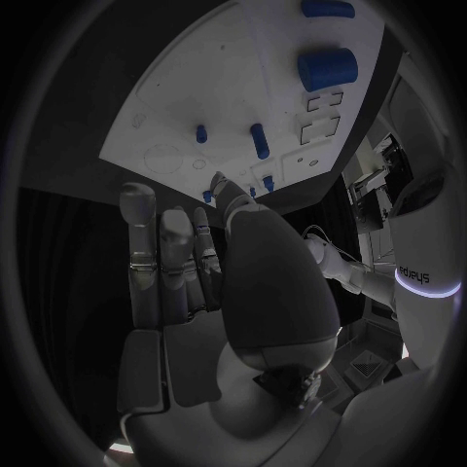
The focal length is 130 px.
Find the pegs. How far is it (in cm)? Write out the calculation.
Pixel: (258, 139)
Opposite edges: (254, 124), (265, 159)
Span in the image = √((265 - 254)² + (159 - 124)²) = 37 px
Real span ≈ 4.1 cm
Depth = focal length · real span / span in the image = 130 · 4.1 / 37 = 14.4 cm
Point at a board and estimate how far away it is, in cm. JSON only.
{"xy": [244, 89], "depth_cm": 9.9}
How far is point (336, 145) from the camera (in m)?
0.21
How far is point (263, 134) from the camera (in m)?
0.14
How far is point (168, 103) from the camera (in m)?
0.09
